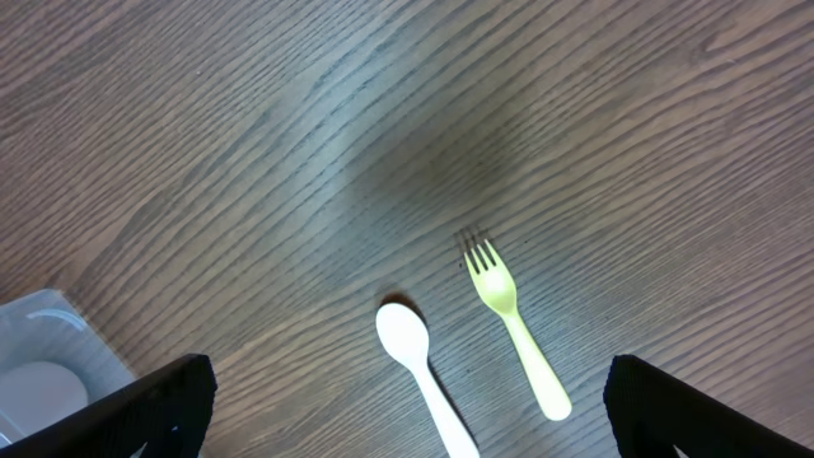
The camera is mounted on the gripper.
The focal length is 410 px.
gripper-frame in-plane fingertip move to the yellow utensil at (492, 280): 6.0 cm right, 7.9 cm down
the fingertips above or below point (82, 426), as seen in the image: above
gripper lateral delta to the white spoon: 0.4 cm left
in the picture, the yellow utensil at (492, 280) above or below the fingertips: above
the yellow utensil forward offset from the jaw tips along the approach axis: 17.0 cm
